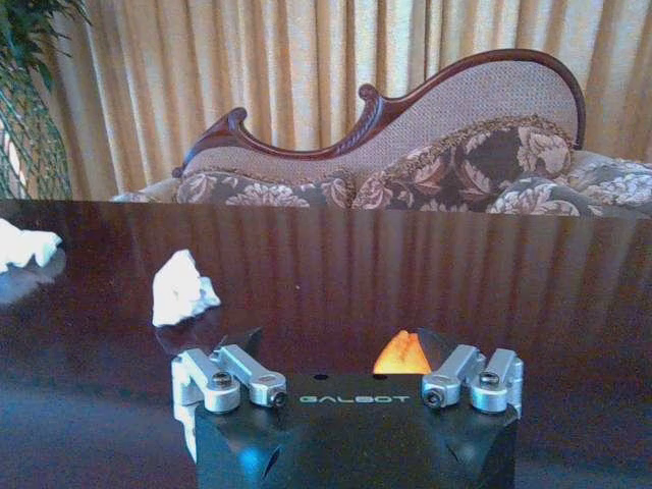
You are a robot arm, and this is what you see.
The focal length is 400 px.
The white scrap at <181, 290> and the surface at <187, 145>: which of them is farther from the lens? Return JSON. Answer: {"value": "surface at <187, 145>"}
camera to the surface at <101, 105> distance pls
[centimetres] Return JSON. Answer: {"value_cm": 236.9}
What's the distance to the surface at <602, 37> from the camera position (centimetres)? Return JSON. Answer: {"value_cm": 181.3}
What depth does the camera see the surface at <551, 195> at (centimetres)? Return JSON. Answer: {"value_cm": 95.4}
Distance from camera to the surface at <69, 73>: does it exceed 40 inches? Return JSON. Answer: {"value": true}
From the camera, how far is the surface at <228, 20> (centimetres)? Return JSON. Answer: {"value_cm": 208.1}
